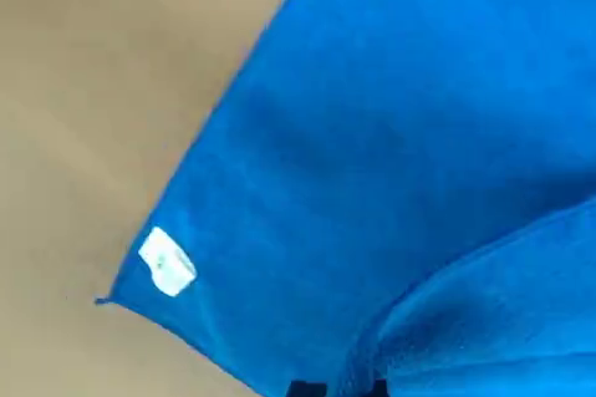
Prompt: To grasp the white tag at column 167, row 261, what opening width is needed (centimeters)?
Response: 3

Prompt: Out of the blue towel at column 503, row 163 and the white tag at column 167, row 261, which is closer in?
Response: blue towel

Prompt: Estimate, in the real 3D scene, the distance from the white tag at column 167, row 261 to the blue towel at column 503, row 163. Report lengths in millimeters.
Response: 185

